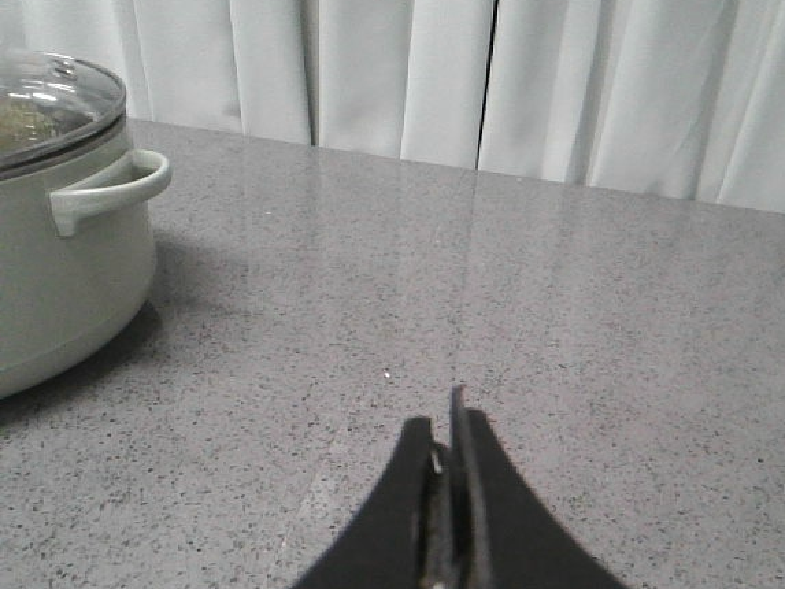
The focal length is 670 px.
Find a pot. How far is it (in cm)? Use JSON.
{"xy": [77, 248], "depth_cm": 35.9}
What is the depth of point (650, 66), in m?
0.685
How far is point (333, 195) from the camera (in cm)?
67.9
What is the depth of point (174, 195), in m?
0.644
